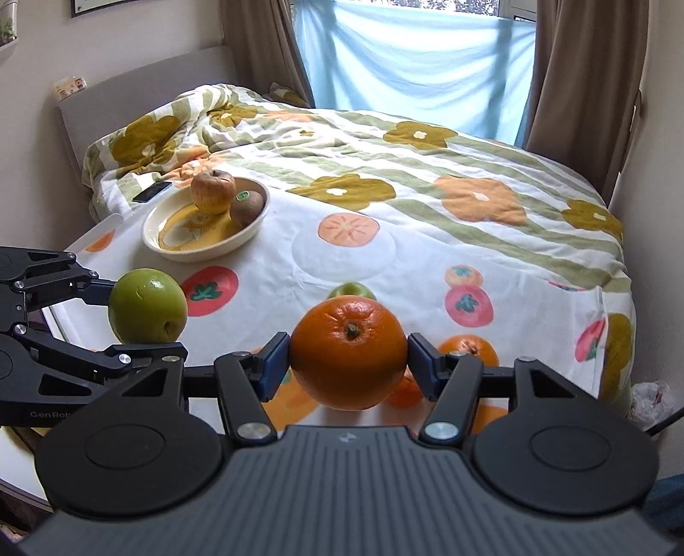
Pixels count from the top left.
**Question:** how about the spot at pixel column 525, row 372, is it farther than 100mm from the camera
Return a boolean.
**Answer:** False

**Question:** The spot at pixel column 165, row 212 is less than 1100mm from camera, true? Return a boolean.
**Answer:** True

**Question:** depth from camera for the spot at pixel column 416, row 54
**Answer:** 1338mm.

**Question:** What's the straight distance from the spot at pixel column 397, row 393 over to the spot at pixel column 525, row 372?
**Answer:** 182mm.

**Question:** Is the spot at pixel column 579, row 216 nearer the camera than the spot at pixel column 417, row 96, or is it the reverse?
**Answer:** The spot at pixel column 579, row 216.

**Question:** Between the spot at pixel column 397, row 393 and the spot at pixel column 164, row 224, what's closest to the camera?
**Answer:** The spot at pixel column 397, row 393.

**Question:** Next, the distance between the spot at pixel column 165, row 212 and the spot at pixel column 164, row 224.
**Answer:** 23mm.

